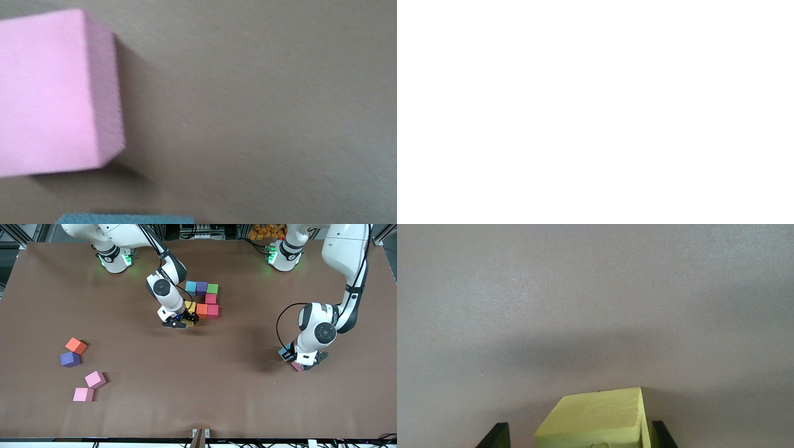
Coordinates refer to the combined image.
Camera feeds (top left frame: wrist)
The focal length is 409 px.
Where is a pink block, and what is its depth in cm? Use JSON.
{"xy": [15, 97], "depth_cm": 15.6}
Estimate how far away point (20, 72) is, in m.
0.154
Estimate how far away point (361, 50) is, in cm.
19.3
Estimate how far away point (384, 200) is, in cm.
20.3
